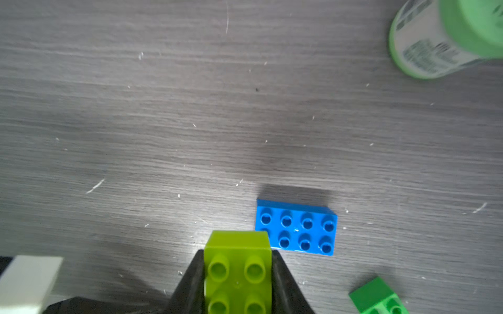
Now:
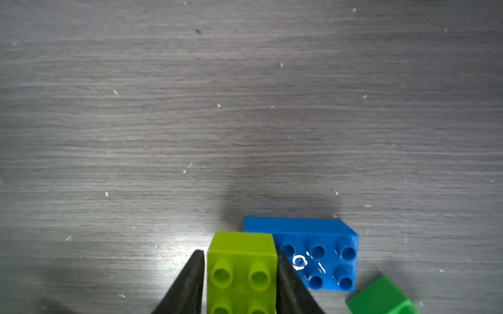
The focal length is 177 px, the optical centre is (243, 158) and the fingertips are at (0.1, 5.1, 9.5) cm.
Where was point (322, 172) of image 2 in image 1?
[337, 194]
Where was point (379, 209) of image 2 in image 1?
[378, 226]
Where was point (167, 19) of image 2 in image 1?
[236, 79]
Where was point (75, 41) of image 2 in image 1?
[170, 89]
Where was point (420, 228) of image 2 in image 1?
[408, 243]
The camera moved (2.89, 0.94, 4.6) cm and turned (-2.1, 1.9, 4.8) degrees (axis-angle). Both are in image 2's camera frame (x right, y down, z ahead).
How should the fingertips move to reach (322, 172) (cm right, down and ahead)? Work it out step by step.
Same point in image 1: (337, 194)
Lens distortion: small
Corrected for the turn = (337, 194) rotated by (2.1, -1.9, -4.8) degrees = (331, 179)
Parallax in x = 331 − 322 = 9 px, too small to triangulate
Depth by eye ≈ 11.2 cm
Right of the camera = (x − centre x) × depth ÷ focal length = (322 − 243) × 11.2 ÷ 177 = 5.0 cm
Down from the camera = (y − centre y) × depth ÷ focal length = (172 − 158) × 11.2 ÷ 177 = 0.9 cm
From the fingertips = (right, down, depth) − fingertips = (5.0, 0.9, 11.2) − (0.1, 5.1, 9.5) = (4.9, -4.2, 1.7) cm
Between the fingers? no
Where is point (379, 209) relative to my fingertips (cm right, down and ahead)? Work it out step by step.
Same point in image 1: (378, 226)
Lens distortion: small
Corrected for the turn = (378, 226) rotated by (2.1, -1.9, -4.8) degrees = (372, 206)
Parallax in x = 372 − 379 = -7 px, too small to triangulate
Depth by eye ≈ 11.2 cm
Right of the camera ≈ 8.7 cm
Down from the camera ≈ 3.1 cm
From the fingertips = (right, down, depth) − fingertips = (8.7, 3.1, 11.2) − (0.1, 5.1, 9.5) = (8.6, -2.0, 1.7) cm
Between the fingers? no
